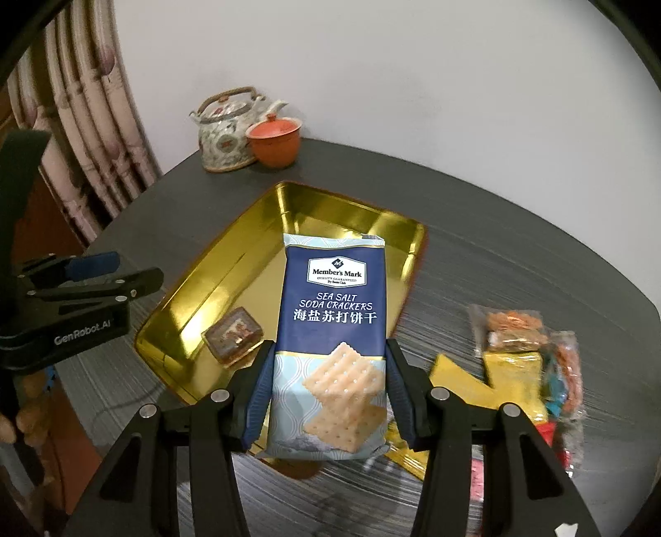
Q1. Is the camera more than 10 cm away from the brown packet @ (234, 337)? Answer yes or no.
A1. Yes.

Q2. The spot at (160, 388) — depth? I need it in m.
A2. 0.187 m.

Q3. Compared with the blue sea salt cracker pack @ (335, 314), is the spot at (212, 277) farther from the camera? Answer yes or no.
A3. Yes.

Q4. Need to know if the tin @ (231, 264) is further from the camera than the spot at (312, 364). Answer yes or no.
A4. Yes.

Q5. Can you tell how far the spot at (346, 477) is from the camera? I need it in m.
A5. 0.150 m.

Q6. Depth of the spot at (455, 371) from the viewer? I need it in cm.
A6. 18.3 cm.

